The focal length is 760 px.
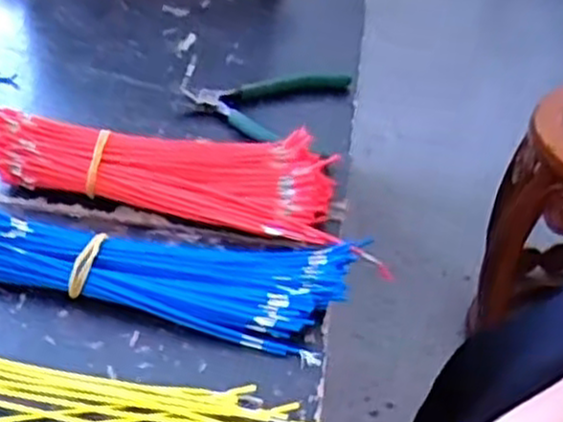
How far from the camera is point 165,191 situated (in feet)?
1.715

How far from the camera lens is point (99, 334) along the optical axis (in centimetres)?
44.1

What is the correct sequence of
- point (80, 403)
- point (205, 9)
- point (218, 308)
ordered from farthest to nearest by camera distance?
point (205, 9) > point (218, 308) > point (80, 403)

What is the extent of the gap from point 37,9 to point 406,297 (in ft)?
2.434

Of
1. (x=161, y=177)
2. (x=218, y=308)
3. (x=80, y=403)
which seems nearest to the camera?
(x=80, y=403)

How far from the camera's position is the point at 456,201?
1680 millimetres

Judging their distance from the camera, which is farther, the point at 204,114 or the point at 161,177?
the point at 204,114

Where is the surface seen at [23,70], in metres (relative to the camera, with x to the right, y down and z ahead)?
(-0.240, -0.132, 0.699)

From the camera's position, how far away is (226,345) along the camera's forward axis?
1.446 ft

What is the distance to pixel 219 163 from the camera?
0.537 metres

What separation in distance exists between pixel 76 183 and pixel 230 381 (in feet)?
0.648

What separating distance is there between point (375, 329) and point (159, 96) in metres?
0.661

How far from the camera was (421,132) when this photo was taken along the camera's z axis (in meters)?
1.797

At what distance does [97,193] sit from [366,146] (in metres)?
1.196

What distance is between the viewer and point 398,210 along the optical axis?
137.7 cm

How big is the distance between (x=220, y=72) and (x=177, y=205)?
0.723 ft

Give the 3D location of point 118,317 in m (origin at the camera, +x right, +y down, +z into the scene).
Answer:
(-0.098, 0.064, 0.450)

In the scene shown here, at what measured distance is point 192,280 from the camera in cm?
46.0

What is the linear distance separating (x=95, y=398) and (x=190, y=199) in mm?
171

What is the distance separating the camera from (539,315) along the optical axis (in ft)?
1.822

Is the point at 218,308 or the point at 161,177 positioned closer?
the point at 218,308

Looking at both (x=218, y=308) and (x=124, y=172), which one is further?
(x=124, y=172)

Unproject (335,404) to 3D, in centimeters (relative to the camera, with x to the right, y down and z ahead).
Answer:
(7.7, 27.7, 109.8)
